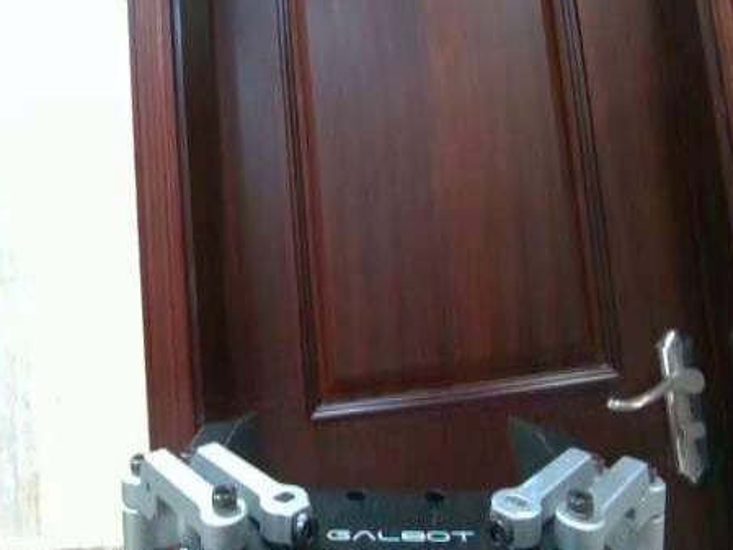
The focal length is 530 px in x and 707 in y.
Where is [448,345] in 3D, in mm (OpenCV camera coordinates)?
(121, 75, 787)

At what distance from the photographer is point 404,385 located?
0.795 metres

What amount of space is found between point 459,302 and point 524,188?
0.517 feet

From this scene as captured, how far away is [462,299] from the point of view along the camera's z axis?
2.583ft

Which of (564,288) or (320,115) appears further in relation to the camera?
(320,115)

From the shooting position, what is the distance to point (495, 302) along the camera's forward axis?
77.9 cm

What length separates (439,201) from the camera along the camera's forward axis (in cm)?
80.3

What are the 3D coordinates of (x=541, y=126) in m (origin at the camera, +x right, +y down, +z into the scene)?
(0.258, -0.166, 0.782)

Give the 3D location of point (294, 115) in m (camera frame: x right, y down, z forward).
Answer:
(-0.115, -0.196, 0.853)

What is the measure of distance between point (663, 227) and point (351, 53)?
0.498m

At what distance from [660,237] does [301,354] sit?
529mm

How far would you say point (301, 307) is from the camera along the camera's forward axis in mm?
828

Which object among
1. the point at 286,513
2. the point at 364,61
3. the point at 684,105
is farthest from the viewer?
the point at 364,61

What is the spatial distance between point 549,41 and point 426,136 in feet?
0.682

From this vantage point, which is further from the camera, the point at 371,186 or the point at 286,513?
the point at 371,186

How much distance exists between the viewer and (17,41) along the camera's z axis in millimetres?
847

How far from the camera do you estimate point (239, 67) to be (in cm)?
87.5

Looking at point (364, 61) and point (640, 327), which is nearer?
point (640, 327)

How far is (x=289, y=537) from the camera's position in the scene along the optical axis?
12.9cm

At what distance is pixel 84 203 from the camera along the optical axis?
31.58 inches

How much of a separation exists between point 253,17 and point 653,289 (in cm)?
69.0

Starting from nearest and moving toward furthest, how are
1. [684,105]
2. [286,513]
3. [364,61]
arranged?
1. [286,513]
2. [684,105]
3. [364,61]

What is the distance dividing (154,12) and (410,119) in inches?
16.04
